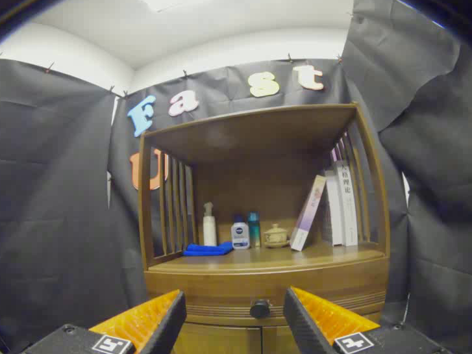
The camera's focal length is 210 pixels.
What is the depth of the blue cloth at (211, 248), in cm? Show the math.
Physical size: about 15.3 cm
Opposite edges: (183, 250), (231, 248)
Apparent size = sqrt((231 - 183)^2 + (250 - 248)^2) = 48 px
Depth = focal length * physical size / apparent size = 210 * 15.3 / 48 = 66.9 cm
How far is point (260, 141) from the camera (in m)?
0.607
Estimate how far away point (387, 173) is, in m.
0.879
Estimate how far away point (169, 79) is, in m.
1.461
